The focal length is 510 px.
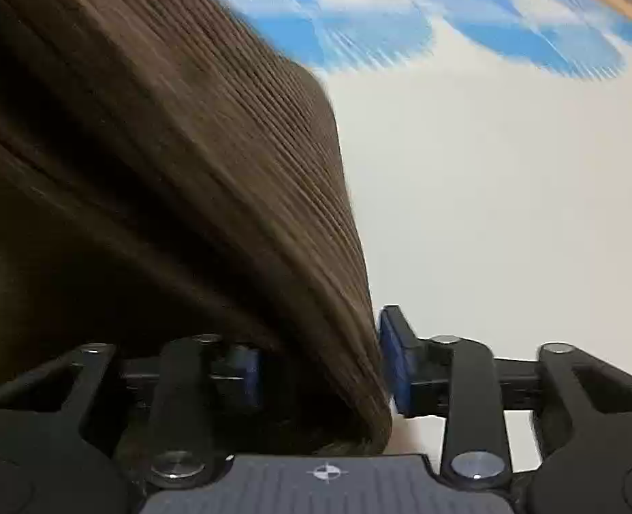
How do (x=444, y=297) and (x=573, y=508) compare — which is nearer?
(x=573, y=508)

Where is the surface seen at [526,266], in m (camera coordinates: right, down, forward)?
(0.127, 0.008, 0.294)

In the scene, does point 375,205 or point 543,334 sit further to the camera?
point 375,205

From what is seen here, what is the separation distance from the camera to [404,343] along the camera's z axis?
0.11m

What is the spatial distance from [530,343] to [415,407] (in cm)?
18.5

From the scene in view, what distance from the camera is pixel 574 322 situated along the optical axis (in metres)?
0.27

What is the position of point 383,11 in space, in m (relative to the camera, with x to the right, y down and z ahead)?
(0.082, -0.300, 0.576)

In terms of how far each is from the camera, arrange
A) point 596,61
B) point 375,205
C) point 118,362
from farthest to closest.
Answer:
point 596,61 → point 375,205 → point 118,362

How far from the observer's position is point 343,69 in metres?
0.45

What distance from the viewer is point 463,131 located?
39.5cm

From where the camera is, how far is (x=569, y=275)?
0.29m

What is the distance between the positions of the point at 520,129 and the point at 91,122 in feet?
1.32

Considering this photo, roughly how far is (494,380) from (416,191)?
0.26 meters

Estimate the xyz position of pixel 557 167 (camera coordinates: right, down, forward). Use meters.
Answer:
(0.193, -0.068, 0.373)

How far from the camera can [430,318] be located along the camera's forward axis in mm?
262

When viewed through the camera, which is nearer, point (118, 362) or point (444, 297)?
point (118, 362)

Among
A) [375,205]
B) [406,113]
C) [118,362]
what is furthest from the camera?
[406,113]

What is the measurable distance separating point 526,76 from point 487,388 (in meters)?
0.50

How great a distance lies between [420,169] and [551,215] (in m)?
0.10

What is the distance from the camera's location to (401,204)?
324 mm

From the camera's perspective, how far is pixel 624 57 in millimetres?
574

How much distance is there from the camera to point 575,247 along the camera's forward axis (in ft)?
1.01

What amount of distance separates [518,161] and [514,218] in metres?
0.07
